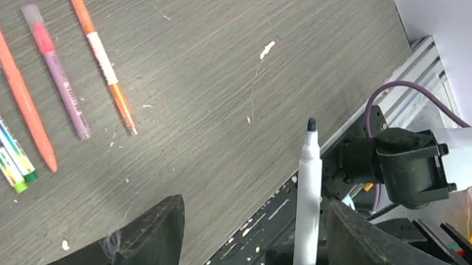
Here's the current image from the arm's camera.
Q1. Within the frame, could more equal-width items be lined up side by side to the right of the white pen near <309, 174> than to its left?
A1. no

Q2. If the pink pen near <31, 13> drifted to the left in the image and the white pen near <309, 174> didn't move, would the two get closer horizontally?
A2. no

Q3. Sweeping a ruler's edge bottom-to-top across the picture, which object does it meet first, the pink pen near <31, 13> or the white pen near <309, 174>?
A3. the white pen

Q4. To make 'the pink pen near <31, 13> is ___ the camera than the white pen near <309, 174>' false, which would you put in the blank, farther from or closer to?
A4. closer to

Q5. If the rule is 'grab the pink pen near <31, 13> unless it is farther from the camera than the white pen near <309, 174>', should the pink pen near <31, 13> be grabbed?
A5. no

